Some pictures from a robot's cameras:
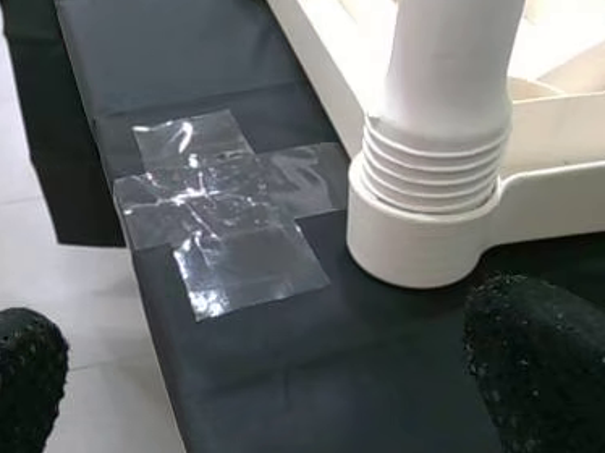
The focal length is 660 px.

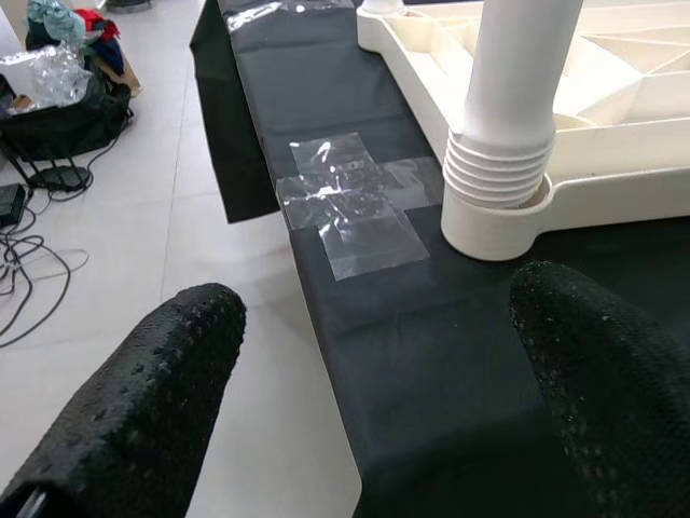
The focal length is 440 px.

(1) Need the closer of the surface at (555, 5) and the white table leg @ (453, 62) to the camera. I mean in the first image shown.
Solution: white table leg @ (453, 62)
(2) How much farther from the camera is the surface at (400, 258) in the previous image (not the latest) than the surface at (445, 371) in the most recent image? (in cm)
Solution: 6.3
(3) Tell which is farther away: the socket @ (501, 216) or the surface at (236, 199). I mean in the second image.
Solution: surface at (236, 199)
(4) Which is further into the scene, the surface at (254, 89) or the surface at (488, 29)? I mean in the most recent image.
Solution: surface at (254, 89)
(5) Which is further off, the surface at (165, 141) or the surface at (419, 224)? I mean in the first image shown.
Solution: surface at (165, 141)
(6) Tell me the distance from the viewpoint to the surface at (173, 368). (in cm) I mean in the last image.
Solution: 6.8
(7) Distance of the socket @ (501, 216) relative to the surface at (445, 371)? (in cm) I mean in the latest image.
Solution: 8.5
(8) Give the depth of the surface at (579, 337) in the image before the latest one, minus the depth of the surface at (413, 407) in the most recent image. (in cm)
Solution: -10.2
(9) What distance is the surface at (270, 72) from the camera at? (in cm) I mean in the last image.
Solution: 44.6
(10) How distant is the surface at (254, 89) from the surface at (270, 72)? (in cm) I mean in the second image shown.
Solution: 3.3
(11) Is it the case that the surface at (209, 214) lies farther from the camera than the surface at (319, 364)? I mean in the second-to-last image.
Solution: Yes.
